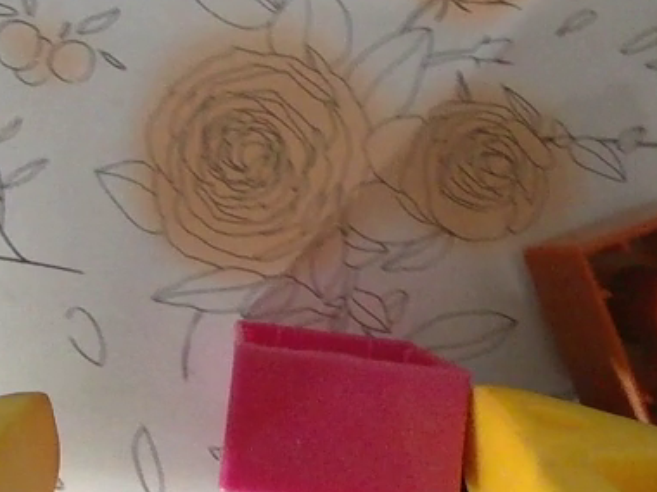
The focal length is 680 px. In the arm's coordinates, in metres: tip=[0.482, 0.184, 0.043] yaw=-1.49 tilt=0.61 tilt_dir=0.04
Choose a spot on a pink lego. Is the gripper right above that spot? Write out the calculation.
Pink lego: at (348, 422)
Where the gripper would land: (260, 423)
Error right in the picture ≈ 0.011 m
Error up in the picture ≈ 0.001 m
Picture right, in the arm's axes = (cos(yaw), sin(yaw)) = (cos(-1.49), sin(-1.49)) = (0.081, -0.997)
Picture up, in the arm's axes = (-sin(yaw), cos(yaw)) = (0.997, 0.081)
Move = error right · picture right + error up · picture up = 0.011 · (0.081, -0.997) + 0.001 · (0.997, 0.081) = (0.002, -0.011) m
Target = tip + move = (0.482, 0.184) + (0.002, -0.011) = (0.484, 0.173) m
Length of the move = √(0.002² + (-0.011)²) = 0.011 m
Lined up (within 0.02 m)? 0.011 < 0.02, so yes
